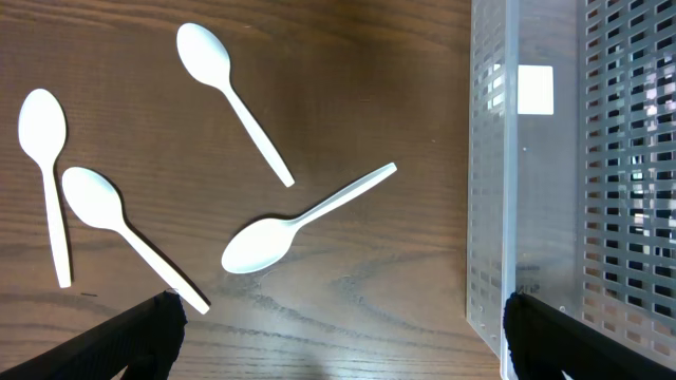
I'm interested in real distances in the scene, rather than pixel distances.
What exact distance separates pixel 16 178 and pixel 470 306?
15.83 inches

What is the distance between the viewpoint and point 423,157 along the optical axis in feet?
1.009

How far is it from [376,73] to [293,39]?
80 mm

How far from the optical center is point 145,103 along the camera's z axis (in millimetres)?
293

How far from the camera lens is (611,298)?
0.282 metres

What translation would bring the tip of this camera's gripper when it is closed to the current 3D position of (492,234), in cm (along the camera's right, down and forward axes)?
(11.2, -0.1, 15.5)

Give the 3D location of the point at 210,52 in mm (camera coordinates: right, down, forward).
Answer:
(-113, -120, 296)

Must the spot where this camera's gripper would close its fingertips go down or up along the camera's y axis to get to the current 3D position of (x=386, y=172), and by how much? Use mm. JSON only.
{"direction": "up", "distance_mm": 50}

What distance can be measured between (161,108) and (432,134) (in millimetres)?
239

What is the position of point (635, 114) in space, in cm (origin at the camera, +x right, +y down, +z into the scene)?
(22.9, -5.9, 26.4)

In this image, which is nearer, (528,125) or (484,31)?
(484,31)

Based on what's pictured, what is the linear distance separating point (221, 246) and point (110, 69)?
18.0 centimetres

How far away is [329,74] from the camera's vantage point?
0.996 feet

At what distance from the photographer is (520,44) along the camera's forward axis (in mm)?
312

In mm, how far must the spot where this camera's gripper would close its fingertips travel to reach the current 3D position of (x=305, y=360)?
235

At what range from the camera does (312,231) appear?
0.300m

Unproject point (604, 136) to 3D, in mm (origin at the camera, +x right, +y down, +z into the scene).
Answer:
(227, -46, 293)

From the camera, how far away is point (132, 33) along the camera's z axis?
294 mm

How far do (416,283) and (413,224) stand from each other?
53mm

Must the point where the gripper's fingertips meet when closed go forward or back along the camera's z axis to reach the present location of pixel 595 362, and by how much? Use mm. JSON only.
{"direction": "back", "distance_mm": 33}

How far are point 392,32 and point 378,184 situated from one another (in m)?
0.138

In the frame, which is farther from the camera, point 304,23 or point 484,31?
point 304,23

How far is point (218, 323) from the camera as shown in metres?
0.294

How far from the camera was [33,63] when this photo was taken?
0.946 ft

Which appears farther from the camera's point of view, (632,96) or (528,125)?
(528,125)
